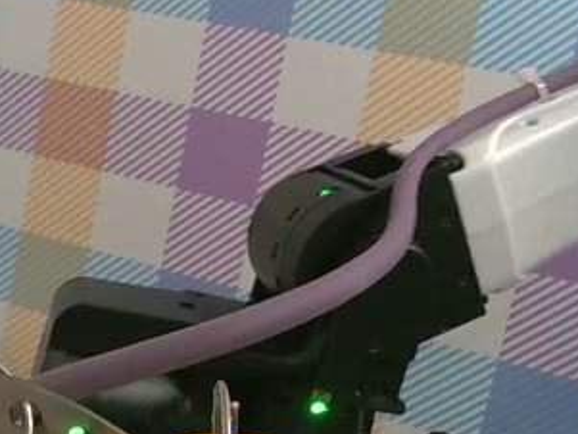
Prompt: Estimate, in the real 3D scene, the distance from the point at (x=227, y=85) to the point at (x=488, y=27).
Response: 25.9 centimeters.

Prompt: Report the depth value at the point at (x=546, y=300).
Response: 72.4 centimeters.

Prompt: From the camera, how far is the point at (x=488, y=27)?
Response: 71.5 centimeters.

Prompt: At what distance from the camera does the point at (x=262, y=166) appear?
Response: 77.6 centimeters.

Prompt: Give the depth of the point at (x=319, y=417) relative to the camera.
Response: 25.8 centimeters.

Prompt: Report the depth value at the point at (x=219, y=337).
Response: 22.2 centimeters.

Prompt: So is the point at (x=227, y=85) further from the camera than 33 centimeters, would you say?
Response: Yes.

